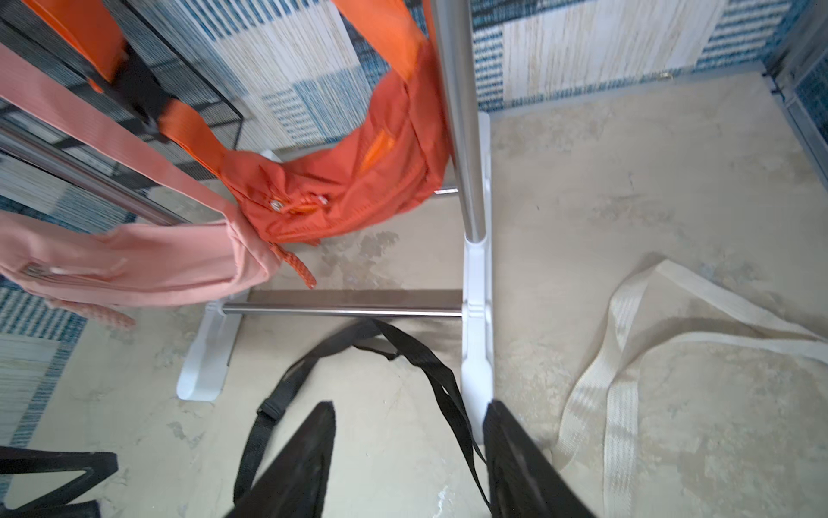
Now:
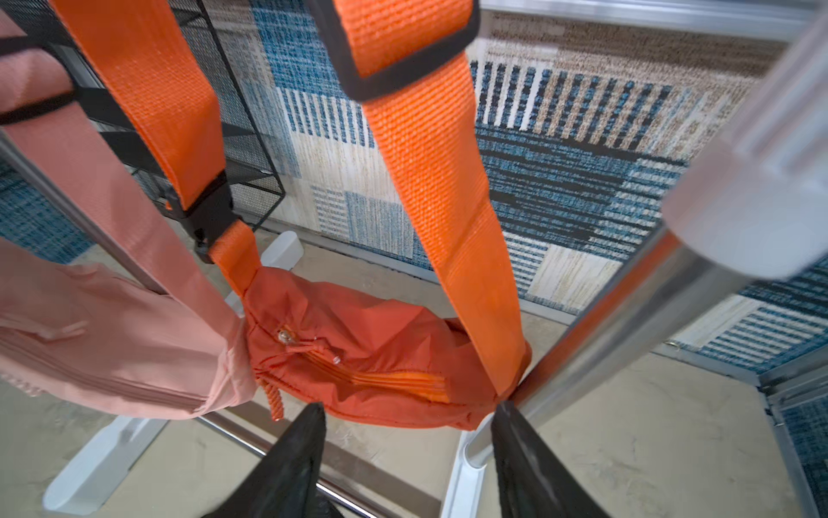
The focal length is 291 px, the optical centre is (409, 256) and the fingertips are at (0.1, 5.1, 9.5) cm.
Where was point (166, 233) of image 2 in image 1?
[121, 131]
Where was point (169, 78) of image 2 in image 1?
out of view
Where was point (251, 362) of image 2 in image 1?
[259, 234]
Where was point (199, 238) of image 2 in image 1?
[142, 116]
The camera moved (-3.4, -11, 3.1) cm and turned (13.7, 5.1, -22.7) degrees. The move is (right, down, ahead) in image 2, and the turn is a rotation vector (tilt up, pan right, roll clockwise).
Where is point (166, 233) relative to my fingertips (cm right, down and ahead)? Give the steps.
Same point in image 1: (121, 131)
Lens distortion: small
Without the rotation = (121, 131) rotated by (-13.7, -5.1, 22.7) degrees = (161, 99)
Disparity in y = 99 − 233 = -134 px
Pixels from centre = 99 − 256 = -157 px
Depth = (focal length × move down − pixels from centre × move ahead) ÷ disparity = (291 × (-11) − (-157) × 3.1) ÷ (-134) = (-3201 − (-486.7)) ÷ (-134) = -2714.3 ÷ (-134) = 20.3 cm
Right of the camera = (x − centre x) × depth ÷ focal length = (166 − 409) × 20.3 ÷ 291 = -17.0 cm
Down from the camera = (y − centre y) × depth ÷ focal length = (233 − 256) × 20.3 ÷ 291 = -1.6 cm
Offset = (right, down, depth) − fingertips = (-17.0, -1.6, 20.3) − (0.1, 5.1, 9.5) = (-17.1, -6.7, 10.8) cm
Would the fingertips close on that exact spot? no
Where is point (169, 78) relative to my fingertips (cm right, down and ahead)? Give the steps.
Same point in image 1: out of view, so can't triangulate
Depth by eye ≈ 14.0 cm
Right of the camera ≈ -11.6 cm
Down from the camera ≈ -8.0 cm
Offset = (right, down, depth) − fingertips = (-11.6, -8.0, 14.0) − (0.1, 5.1, 9.5) = (-11.7, -13.1, 4.5) cm
Would the fingertips close on that exact spot? no
